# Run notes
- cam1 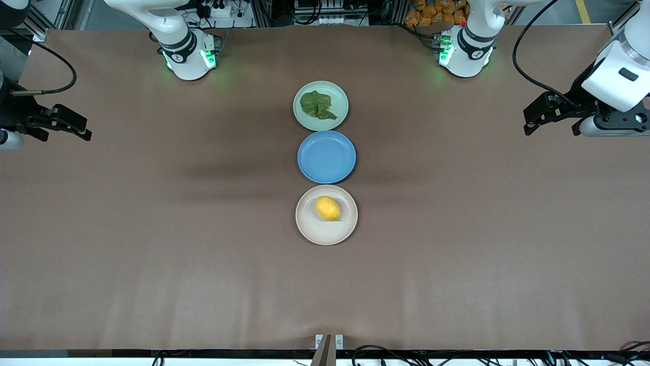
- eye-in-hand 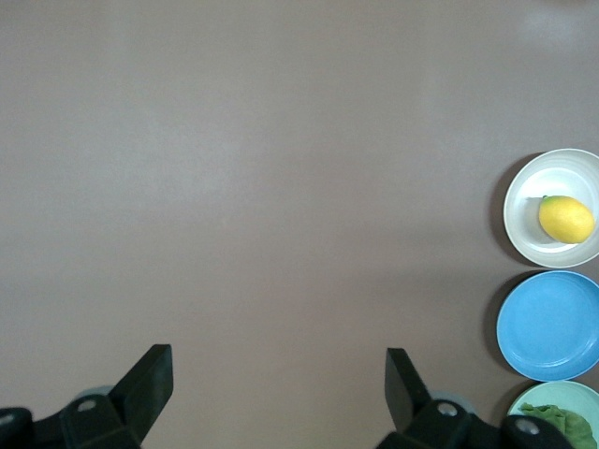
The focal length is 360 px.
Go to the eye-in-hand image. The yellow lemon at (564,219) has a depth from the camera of 21.9 inches.
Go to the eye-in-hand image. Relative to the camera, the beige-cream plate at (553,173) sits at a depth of 23.8 inches.
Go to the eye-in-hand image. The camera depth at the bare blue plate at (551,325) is 24.6 inches.
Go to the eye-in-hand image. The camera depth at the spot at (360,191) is 24.2 inches.
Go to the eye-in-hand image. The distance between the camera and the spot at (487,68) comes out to 23.5 inches.
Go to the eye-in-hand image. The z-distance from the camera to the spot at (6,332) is 25.1 inches.
